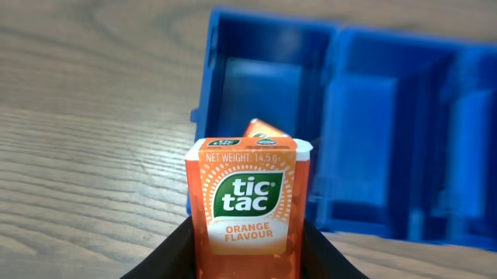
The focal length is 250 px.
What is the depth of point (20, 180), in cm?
24.3
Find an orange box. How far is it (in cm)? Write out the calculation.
Position in the image: (247, 171)
Edge pixels: (192, 208), (304, 208)
Span in pixels = 304 - 192 = 112 px
Real span ≈ 3.3 cm
Distance = focal length * real span / span in pixels = 250 * 3.3 / 112 = 7.4 cm
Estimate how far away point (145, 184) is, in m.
0.25
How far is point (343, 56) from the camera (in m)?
0.17
